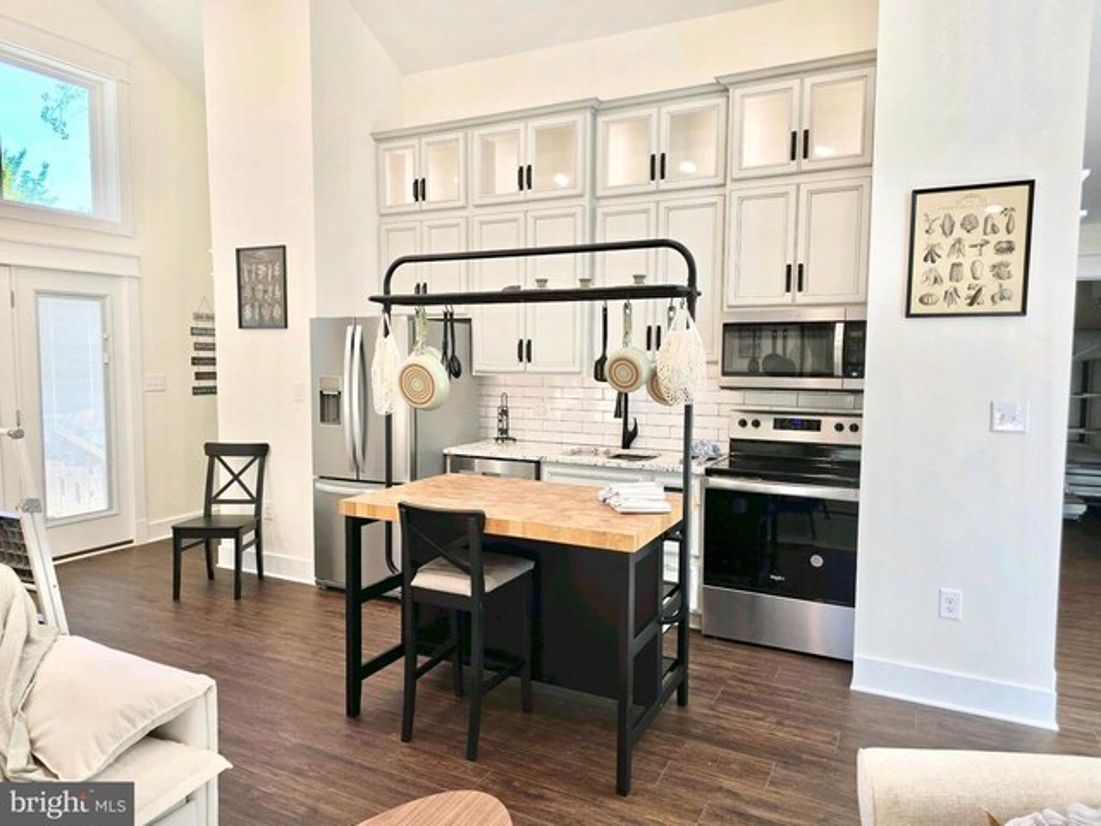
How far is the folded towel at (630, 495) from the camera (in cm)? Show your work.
Opposite edges: (598, 497), (666, 497)
Real size ≈ 27.2 cm
Apparent size = 666 − 598 = 68 px
Focal length ≈ 710 px
Depth = focal length × real size ÷ apparent size = 710 × 27.2 ÷ 68 = 284.0 cm
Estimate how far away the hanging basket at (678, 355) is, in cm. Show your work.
Opposite edges: (681, 307), (681, 404)
Real size ≈ 36.9 cm
Apparent size = 404 − 307 = 97 px
Depth = focal length × real size ÷ apparent size = 710 × 36.9 ÷ 97 = 270.1 cm
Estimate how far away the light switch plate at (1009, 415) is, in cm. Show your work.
Opposite edges: (990, 417), (1028, 417)
Real size ≈ 15.8 cm
Apparent size = 1028 − 990 = 38 px
Depth = focal length × real size ÷ apparent size = 710 × 15.8 ÷ 38 = 295.2 cm
